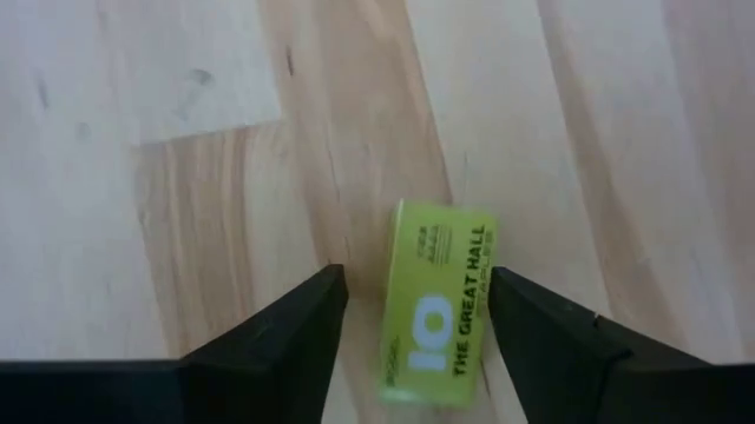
Quick one: fingertip distance to the small green printed box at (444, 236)? 0.7 in
